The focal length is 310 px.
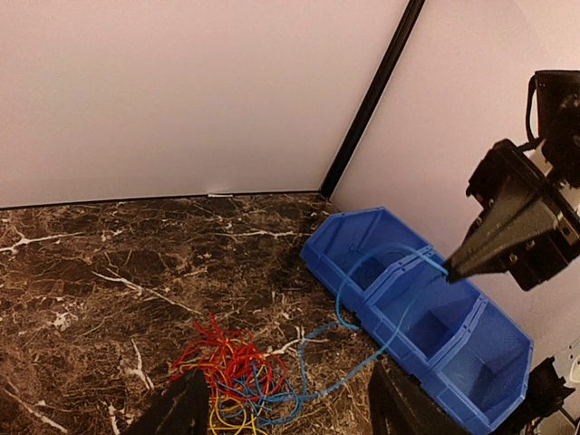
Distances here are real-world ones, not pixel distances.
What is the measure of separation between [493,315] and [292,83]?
65.4 centimetres

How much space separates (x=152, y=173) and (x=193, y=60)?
23.6 cm

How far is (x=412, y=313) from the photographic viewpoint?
0.58 meters

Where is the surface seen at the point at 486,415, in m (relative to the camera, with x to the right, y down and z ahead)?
(0.331, 0.319, 0.359)

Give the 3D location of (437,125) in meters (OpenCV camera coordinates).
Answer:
(0.393, -0.237, 0.700)

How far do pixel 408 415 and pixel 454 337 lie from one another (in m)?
0.42

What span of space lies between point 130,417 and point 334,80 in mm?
775

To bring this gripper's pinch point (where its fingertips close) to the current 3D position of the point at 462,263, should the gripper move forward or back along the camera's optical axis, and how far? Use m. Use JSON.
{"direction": "forward", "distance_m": 0.064}

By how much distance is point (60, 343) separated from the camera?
27.8cm

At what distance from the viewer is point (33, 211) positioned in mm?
413

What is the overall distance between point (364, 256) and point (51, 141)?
676 mm

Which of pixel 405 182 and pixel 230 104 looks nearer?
pixel 230 104

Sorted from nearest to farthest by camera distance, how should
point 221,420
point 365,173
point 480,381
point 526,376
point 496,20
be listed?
point 221,420
point 526,376
point 480,381
point 496,20
point 365,173

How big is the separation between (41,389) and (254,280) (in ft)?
1.18

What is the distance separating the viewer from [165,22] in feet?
1.35

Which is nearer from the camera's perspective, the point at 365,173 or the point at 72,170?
the point at 72,170

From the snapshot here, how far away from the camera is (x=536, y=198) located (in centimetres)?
15.3

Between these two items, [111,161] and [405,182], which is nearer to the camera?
[111,161]

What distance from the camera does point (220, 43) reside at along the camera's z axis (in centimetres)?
49.4

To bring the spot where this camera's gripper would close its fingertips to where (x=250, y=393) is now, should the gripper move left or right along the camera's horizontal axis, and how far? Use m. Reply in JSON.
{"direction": "left", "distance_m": 0.041}

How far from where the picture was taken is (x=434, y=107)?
0.70 metres

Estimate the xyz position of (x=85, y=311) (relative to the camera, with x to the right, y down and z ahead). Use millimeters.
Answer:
(-252, 118, 331)

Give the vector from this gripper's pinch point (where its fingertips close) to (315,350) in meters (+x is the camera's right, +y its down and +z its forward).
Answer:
(0.046, 0.139, 0.336)

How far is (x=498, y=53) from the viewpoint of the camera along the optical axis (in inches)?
21.40

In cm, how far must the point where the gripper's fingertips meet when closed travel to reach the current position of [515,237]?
15.2

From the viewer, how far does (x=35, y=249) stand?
361 millimetres

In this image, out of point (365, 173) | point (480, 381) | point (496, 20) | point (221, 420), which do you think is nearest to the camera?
point (221, 420)
